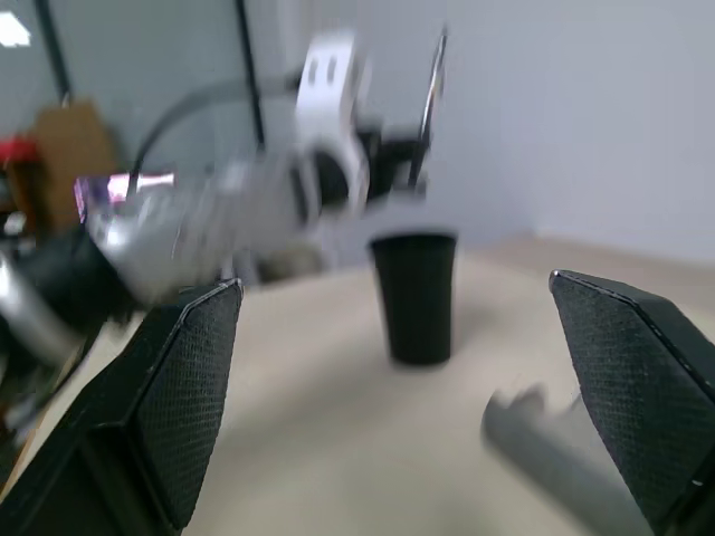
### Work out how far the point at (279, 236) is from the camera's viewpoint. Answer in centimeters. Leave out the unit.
27.5

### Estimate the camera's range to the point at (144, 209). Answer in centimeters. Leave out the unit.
23.4

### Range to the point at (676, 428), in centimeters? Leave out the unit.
6.2

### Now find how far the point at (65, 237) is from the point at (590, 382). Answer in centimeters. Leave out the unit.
25.1

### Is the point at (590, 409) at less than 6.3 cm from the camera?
Nope

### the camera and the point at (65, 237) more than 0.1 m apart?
Yep

